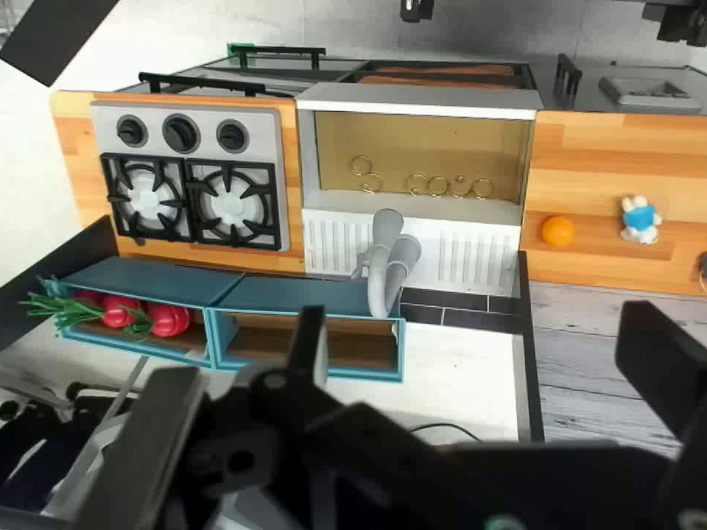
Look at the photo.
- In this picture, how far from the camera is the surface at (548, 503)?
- 80mm.
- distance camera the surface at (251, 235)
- 877mm.
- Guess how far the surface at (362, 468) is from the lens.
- 82mm.
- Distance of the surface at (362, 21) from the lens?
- 1179mm.
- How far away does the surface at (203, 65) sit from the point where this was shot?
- 1182mm.
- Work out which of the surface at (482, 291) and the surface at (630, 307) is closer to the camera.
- The surface at (630, 307).
